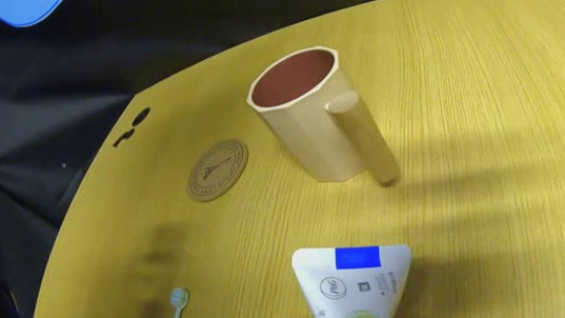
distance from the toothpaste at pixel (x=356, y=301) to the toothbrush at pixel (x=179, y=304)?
7.8 in
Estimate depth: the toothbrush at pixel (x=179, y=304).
10.0 in
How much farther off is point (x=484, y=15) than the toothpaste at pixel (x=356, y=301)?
7.7 in
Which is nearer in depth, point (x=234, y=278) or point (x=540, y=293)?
point (x=540, y=293)
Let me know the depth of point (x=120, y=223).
16.8 in
